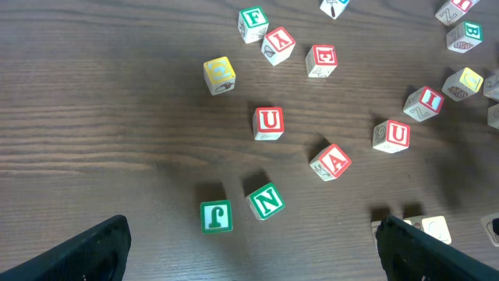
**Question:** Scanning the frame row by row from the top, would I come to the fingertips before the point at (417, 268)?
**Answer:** Yes.

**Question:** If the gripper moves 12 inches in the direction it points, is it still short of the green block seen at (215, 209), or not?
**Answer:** No.

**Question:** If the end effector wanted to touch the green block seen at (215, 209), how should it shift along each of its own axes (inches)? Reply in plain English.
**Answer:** The TCP reaches the green block seen at (215, 209) after a tool-frame translation of 1.4 inches left, 4.0 inches down and 5.0 inches forward.

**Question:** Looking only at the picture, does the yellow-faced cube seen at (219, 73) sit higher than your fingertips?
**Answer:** Yes.

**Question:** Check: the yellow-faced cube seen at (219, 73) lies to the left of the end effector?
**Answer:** Yes.

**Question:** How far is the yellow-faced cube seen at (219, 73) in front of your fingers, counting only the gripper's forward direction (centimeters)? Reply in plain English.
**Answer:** Along where the gripper points, the separation between its tips and the yellow-faced cube seen at (219, 73) is 22.9 centimeters.

